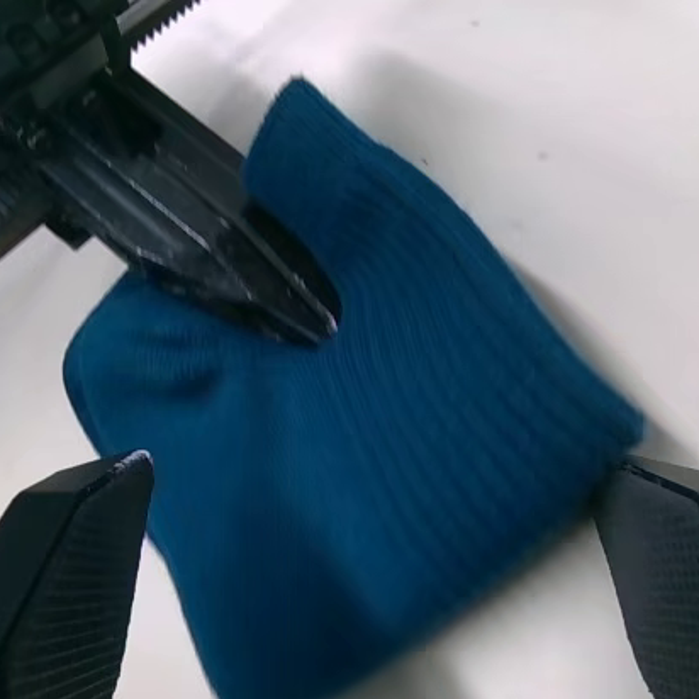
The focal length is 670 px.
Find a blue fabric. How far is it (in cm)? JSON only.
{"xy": [357, 484], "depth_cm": 11.2}
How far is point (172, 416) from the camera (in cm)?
14.2
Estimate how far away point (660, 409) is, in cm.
10.1
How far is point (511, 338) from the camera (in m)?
0.102
